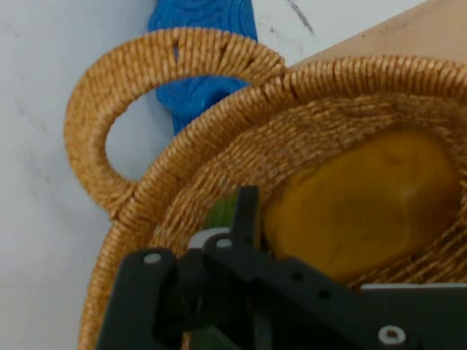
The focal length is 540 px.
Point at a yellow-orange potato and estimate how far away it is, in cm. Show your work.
Location: (365, 205)
Edge pixels: (333, 157), (386, 266)
Apparent size = √((386 − 333)² + (266 − 157)²) = 121 px
Actual size ≈ 5.1 cm
Distance from the camera = focal length × actual size ÷ apparent size = 540 × 5.1 ÷ 121 = 22.8 cm
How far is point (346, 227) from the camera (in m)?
0.23
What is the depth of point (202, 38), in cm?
21.0
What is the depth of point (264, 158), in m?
0.28
